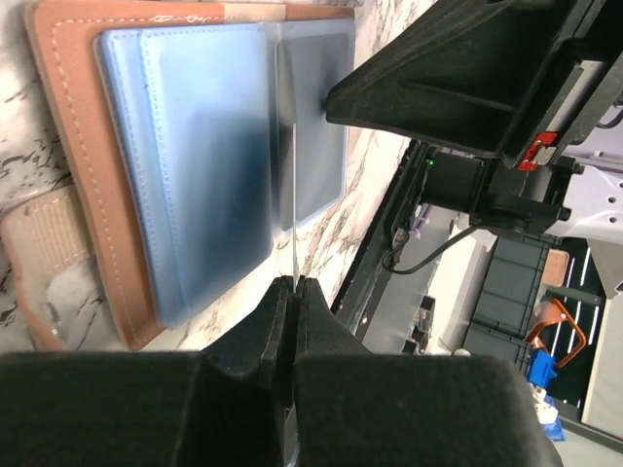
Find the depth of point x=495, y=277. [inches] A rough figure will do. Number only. 93
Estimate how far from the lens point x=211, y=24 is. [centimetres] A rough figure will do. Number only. 12
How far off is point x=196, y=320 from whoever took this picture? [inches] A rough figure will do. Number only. 6
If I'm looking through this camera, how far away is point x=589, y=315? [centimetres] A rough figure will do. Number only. 247
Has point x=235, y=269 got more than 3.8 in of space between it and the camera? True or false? True
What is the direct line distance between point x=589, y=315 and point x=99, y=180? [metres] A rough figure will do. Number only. 3.06
